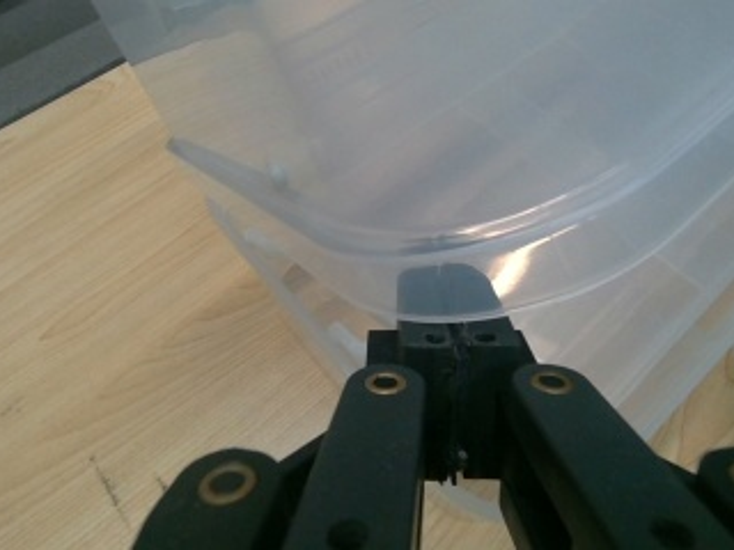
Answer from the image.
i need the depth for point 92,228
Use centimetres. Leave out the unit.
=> 31.8
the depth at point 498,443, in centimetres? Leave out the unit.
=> 8.0
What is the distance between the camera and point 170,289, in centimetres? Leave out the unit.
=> 29.2
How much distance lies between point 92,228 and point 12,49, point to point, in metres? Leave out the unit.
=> 1.342
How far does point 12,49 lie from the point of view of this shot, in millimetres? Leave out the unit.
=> 1295
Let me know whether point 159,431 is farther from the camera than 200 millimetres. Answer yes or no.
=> Yes
